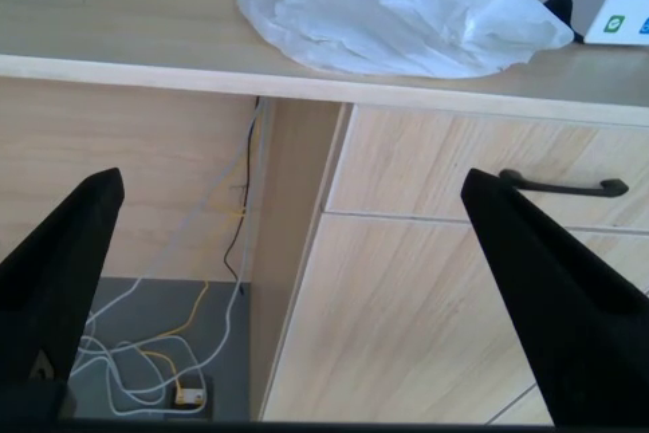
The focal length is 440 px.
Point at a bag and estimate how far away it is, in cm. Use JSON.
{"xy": [364, 11], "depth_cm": 30.1}
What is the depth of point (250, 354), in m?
1.10
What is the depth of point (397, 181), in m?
0.41
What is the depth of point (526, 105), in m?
0.35
